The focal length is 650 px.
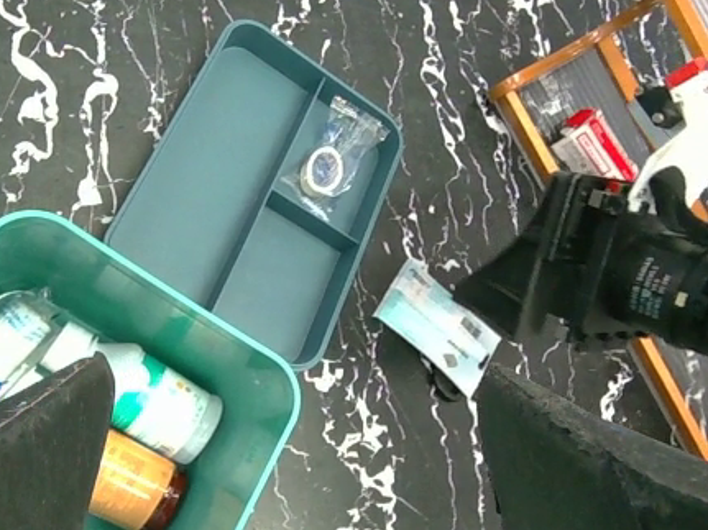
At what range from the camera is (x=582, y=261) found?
1.222 ft

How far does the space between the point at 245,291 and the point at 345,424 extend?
0.382 ft

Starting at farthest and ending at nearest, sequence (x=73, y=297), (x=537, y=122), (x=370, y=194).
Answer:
1. (x=537, y=122)
2. (x=370, y=194)
3. (x=73, y=297)

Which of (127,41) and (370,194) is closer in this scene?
(127,41)

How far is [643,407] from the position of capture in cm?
60.9

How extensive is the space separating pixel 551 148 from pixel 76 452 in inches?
22.48

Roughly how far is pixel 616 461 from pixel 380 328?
0.392 metres

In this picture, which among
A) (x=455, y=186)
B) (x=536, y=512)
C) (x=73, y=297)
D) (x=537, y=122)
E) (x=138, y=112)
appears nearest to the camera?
(x=536, y=512)

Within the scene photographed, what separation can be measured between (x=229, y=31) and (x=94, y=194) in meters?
0.148

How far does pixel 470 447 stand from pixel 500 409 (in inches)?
15.17

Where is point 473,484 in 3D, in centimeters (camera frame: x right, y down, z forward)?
(9.1, 16.7, 49.1)

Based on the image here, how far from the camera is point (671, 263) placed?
34.1 cm

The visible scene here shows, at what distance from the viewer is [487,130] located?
590mm

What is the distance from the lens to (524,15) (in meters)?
0.657

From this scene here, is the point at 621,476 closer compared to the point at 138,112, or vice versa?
the point at 621,476

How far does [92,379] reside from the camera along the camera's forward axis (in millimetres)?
132

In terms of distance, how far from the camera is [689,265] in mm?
335

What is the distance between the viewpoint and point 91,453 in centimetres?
13.0

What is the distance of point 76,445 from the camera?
12.2cm

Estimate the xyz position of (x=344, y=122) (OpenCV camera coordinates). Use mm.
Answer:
(-8, -106, 484)

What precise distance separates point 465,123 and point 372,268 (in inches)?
6.90

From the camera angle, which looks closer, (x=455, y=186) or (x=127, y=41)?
(x=127, y=41)

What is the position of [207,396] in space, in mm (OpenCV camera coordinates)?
(-84, 76, 363)
